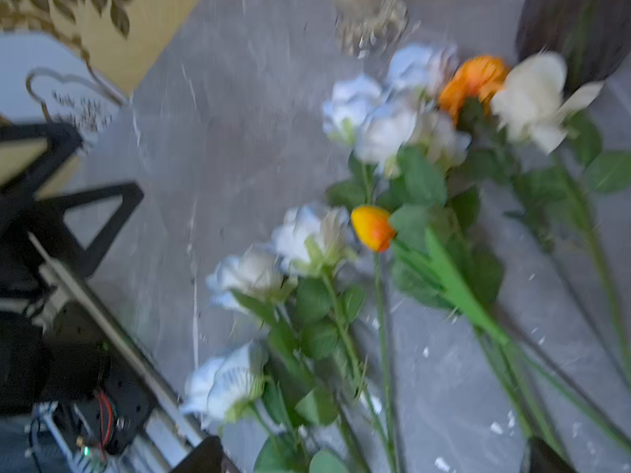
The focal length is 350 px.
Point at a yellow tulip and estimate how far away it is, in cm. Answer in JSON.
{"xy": [371, 224], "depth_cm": 33.0}
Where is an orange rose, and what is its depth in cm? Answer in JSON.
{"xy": [482, 72], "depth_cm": 32.4}
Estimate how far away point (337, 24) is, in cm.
47.1
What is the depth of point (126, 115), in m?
0.546
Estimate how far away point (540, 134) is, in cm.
30.8
